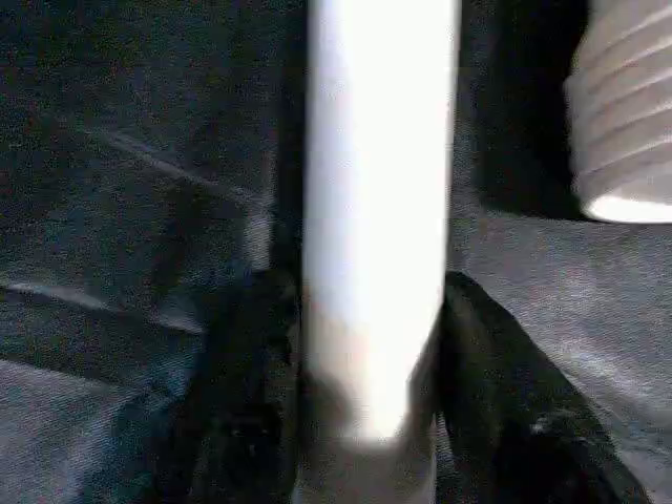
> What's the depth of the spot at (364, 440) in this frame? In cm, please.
Its depth is about 9.1 cm.
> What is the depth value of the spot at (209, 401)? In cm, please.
6.9 cm from the camera.
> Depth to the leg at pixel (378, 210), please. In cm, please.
9.4 cm or so.
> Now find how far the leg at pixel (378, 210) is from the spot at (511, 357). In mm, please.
Somewhere around 41 mm.
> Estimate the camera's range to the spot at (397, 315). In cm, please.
The depth is 9.4 cm.
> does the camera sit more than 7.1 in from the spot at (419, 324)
No.
